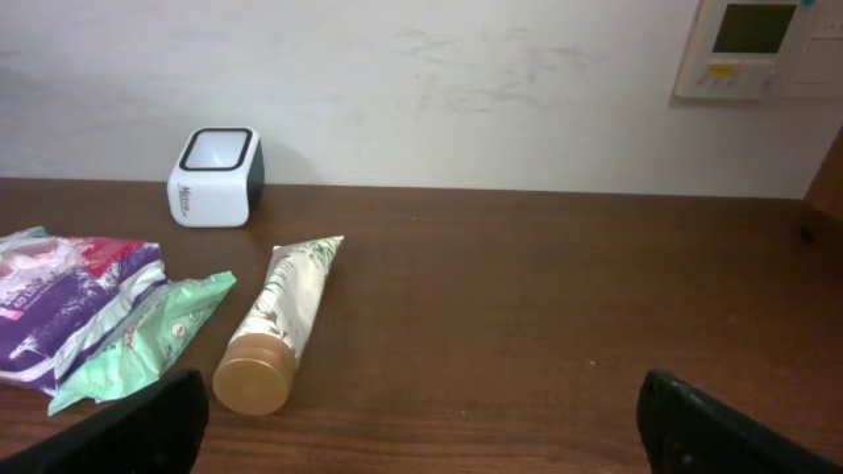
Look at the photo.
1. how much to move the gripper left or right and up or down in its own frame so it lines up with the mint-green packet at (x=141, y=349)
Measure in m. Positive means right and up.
(-0.183, -0.114)
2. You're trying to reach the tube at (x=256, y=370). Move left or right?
left
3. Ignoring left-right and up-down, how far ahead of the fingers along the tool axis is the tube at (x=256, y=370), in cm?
13.6
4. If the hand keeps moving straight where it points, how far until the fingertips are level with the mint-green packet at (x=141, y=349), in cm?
15.0
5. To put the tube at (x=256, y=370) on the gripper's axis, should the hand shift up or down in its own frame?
down
